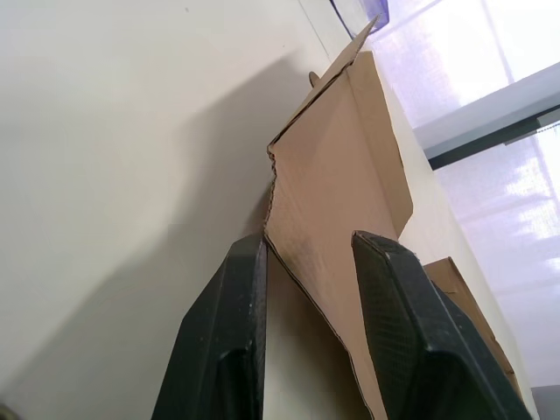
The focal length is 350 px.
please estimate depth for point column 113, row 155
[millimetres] Roughly 101mm.
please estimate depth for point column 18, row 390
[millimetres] Roughly 67mm.
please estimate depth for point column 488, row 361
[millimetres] Roughly 59mm.
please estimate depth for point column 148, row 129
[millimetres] Roughly 114mm.
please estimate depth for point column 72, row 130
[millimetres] Roughly 94mm.
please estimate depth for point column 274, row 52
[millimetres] Roughly 229mm.
